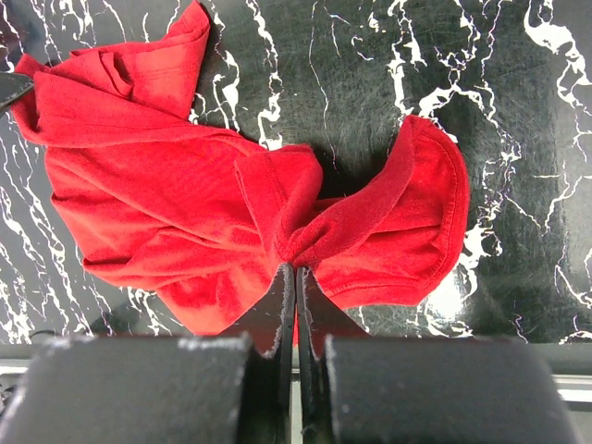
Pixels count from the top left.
The actual distance between the surface at (x=142, y=191) and the surface at (x=99, y=314) is close to 22.2 centimeters.
Measured from the camera, the surface at (x=10, y=203) sits behind the surface at (x=252, y=269) by 11.9 centimeters.
Between the surface at (x=101, y=19) and the surface at (x=252, y=269), the distance is 28.4 centimeters.
The surface at (x=505, y=84) lies at roughly 25.5 centimeters from the camera.
The depth of the surface at (x=276, y=82) is 30.9 centimeters.
The surface at (x=99, y=314) sits 46.2 centimeters from the camera.
Straight-line distance, the surface at (x=276, y=82) to the surface at (x=10, y=203): 39.7 centimeters.
